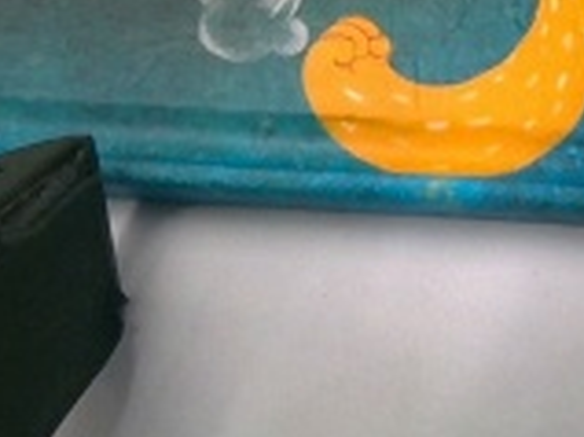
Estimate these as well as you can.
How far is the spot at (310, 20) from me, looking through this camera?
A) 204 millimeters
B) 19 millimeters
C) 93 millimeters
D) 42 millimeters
C
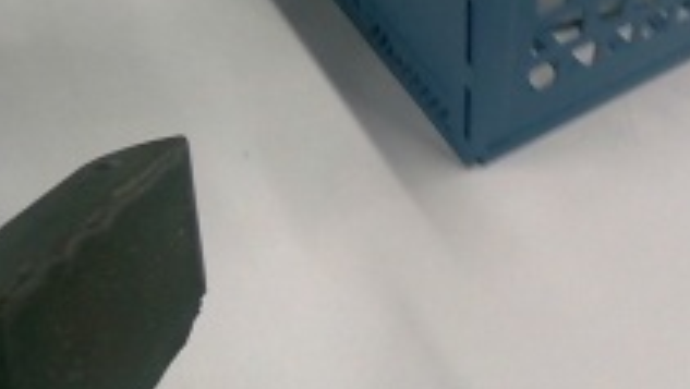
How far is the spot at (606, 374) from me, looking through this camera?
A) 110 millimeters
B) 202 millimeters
B
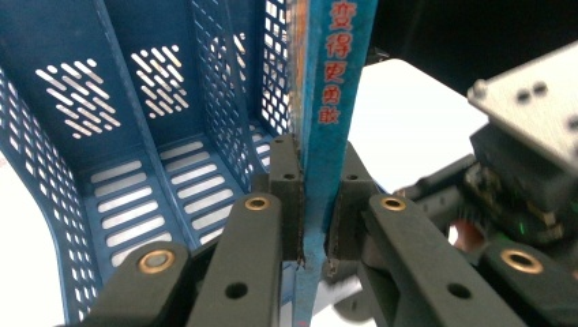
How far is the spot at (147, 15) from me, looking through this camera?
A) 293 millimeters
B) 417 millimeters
A
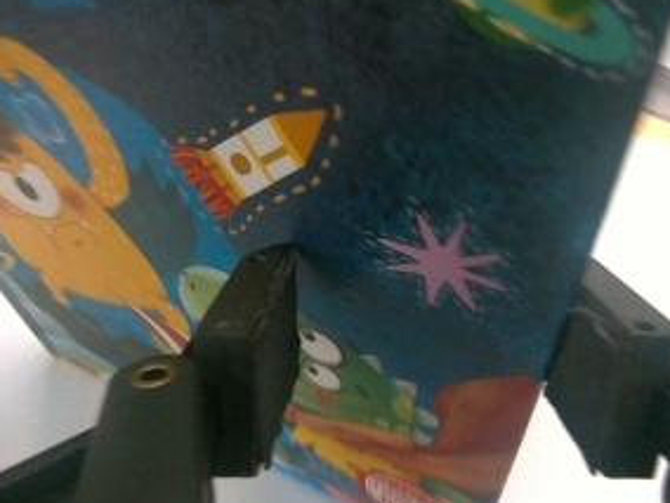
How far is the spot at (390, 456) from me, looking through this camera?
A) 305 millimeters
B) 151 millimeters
B
